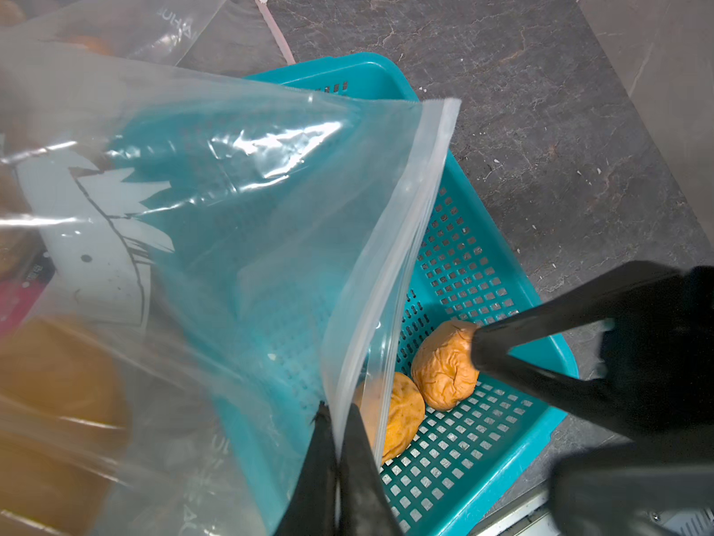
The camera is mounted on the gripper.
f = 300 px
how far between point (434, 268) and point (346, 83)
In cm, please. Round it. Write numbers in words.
Twenty centimetres.

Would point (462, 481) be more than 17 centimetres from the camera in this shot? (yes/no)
Yes.

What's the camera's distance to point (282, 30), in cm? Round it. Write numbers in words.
Thirty-nine centimetres.

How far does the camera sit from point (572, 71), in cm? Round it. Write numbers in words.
Fifty-seven centimetres.

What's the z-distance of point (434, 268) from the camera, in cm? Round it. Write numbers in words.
Thirty-five centimetres.

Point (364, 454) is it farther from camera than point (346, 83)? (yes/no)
No.

